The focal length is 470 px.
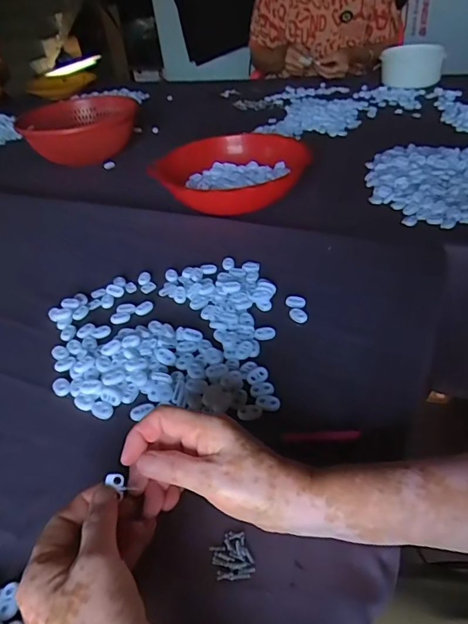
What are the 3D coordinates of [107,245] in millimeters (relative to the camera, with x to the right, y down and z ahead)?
(-190, -100, 705)

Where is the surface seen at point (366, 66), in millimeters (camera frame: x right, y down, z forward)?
(397, -734, 1406)

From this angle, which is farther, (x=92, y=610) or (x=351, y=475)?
(x=351, y=475)

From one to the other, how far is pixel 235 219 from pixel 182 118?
2.643ft

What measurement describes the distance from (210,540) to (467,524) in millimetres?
171

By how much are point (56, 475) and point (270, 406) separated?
0.19 meters

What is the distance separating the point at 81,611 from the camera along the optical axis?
0.24 m

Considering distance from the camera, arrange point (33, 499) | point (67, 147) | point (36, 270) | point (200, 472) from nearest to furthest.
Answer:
point (200, 472)
point (33, 499)
point (36, 270)
point (67, 147)

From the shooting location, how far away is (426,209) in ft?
2.25

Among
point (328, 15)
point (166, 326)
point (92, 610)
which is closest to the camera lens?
point (92, 610)

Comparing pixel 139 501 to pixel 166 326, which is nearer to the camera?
pixel 139 501

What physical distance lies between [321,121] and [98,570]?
3.339 ft

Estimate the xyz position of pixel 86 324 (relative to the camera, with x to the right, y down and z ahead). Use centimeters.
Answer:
(-17.0, 1.4, 54.3)

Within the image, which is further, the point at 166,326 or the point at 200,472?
the point at 166,326

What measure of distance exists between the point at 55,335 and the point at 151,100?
44.44 inches

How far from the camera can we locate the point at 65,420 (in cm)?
43.6

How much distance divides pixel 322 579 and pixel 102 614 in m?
0.15

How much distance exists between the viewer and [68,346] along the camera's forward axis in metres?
0.51

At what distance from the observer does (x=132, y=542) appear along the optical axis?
1.008ft

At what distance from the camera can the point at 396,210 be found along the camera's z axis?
721 millimetres

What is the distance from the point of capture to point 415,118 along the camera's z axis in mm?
1047

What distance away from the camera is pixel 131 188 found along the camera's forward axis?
1.04m

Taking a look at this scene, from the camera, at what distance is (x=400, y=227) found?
2.231ft
